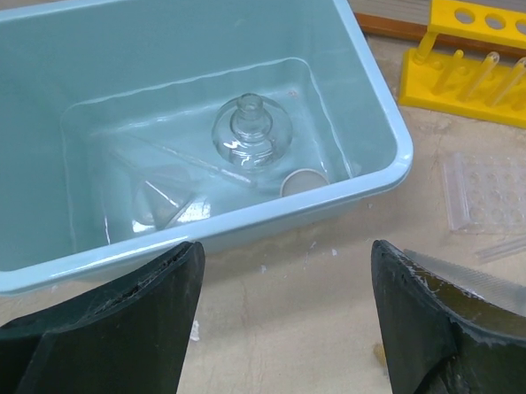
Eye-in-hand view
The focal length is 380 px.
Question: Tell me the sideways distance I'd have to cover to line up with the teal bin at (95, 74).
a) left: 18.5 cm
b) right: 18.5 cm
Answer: a

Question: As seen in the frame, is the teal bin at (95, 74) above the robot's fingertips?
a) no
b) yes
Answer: b

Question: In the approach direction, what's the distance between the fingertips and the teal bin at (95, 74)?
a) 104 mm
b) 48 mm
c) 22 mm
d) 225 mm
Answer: d

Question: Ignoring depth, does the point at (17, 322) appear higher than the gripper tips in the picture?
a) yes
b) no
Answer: b

